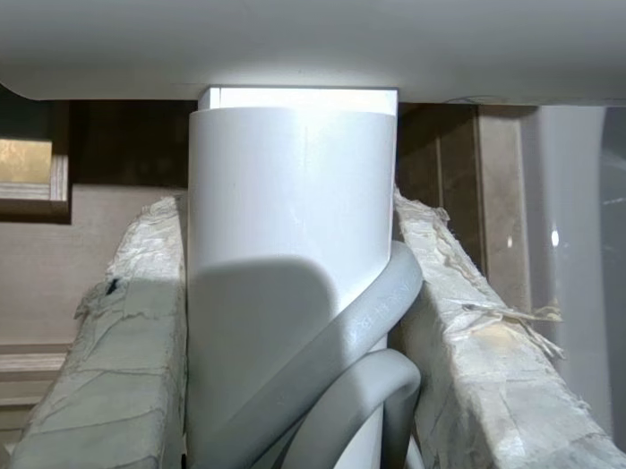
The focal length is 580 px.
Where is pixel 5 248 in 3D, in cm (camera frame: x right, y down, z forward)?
(-36.1, 1.6, 63.3)

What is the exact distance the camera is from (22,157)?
2.190ft

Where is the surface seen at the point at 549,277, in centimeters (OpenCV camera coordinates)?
(21.2, 4.0, 54.8)

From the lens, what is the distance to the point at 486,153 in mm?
556

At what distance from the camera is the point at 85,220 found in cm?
67.8

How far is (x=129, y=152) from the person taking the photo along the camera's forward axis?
0.71 m

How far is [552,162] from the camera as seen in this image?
563mm

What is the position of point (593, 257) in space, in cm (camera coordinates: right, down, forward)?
(26.1, 2.2, 57.1)

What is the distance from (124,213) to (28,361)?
0.22m

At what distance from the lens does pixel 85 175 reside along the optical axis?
687 mm

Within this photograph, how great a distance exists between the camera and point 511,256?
55.2cm

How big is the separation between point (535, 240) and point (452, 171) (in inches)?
3.94

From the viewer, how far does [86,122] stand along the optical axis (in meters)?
0.69

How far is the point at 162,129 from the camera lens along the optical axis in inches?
28.95
